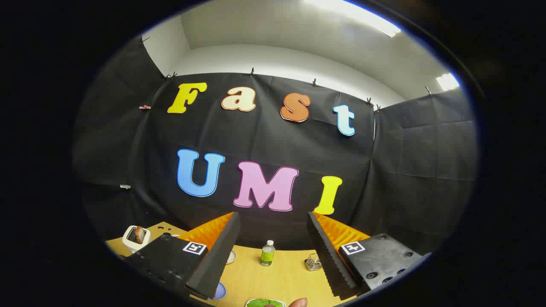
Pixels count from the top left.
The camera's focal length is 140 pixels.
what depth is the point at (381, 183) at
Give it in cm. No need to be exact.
Approx. 79 cm.

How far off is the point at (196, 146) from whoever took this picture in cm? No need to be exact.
Approx. 79 cm.

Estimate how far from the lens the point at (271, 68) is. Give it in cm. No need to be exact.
Approx. 107 cm.

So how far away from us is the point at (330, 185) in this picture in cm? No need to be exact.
Approx. 85 cm.

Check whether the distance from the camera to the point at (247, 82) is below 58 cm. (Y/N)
N.

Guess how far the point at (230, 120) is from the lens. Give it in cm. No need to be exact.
Approx. 83 cm.

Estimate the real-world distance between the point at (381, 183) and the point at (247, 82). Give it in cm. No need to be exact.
Approx. 131 cm.

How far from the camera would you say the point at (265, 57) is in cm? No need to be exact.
Approx. 110 cm.

